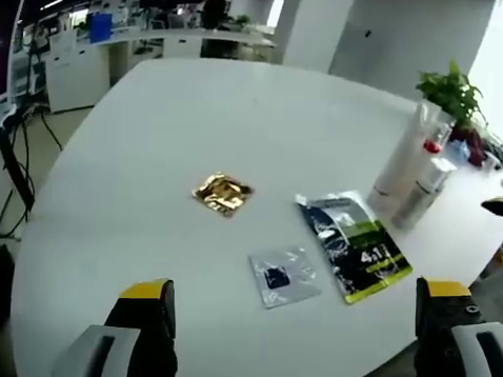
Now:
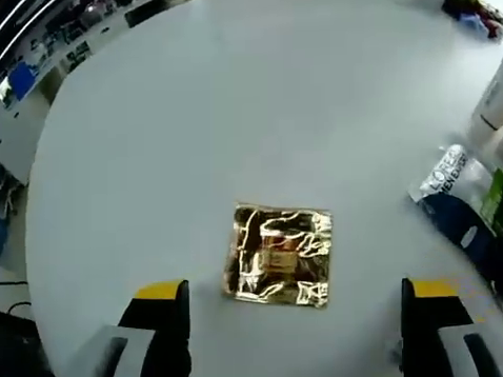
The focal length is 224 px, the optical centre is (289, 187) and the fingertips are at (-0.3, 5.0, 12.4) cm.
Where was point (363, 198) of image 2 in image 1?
[275, 194]
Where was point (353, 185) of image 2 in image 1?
[273, 188]
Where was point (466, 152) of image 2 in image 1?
[354, 201]
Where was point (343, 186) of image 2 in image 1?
[269, 186]
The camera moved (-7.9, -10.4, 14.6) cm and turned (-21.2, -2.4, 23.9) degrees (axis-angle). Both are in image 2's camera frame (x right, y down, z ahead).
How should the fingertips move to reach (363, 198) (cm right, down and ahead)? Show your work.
Same point in image 1: (275, 194)
Lens distortion: small
Corrected for the turn = (275, 194) rotated by (21.2, 2.4, -23.9) degrees = (270, 114)
Disparity in x = 270 − 363 = -93 px
Pixels from centre = 270 − 289 = -19 px
Depth = (focal length × move right − pixels from centre × move ahead) / disparity = (224 × (-7.9) − (-19) × 14.6) / (-93) = (-1769.6 − (-277.4)) / (-93) = -1492.2 / (-93) = 16.0 cm
Right of the camera ≈ 5.5 cm
Down from the camera ≈ 0.8 cm
Offset = (right, down, depth) − fingertips = (5.5, 0.8, 16.0) − (-0.3, 5.0, 12.4) = (5.8, -4.2, 3.6) cm
Would the fingertips close on that exact spot? no
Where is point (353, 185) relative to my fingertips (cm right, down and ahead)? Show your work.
Same point in image 1: (273, 188)
Lens distortion: small
Corrected for the turn = (273, 188) rotated by (21.2, 2.4, -23.9) degrees = (265, 109)
Disparity in x = 265 − 353 = -88 px
Pixels from centre = 265 − 289 = -24 px
Depth = (focal length × move right − pixels from centre × move ahead) / disparity = (224 × (-7.9) − (-24) × 14.6) / (-88) = (-1769.6 − (-350.4)) / (-88) = -1419.2 / (-88) = 16.1 cm
Right of the camera = (x − centre x) × depth / focal length = (353 − 289) × 16.1 / 224 = 4.6 cm
Down from the camera = (y − centre y) × depth / focal length = (185 − 187) × 16.1 / 224 = -0.1 cm
Offset = (right, down, depth) − fingertips = (4.6, -0.1, 16.1) − (-0.3, 5.0, 12.4) = (4.9, -5.1, 3.7) cm
Would the fingertips close on that exact spot? no
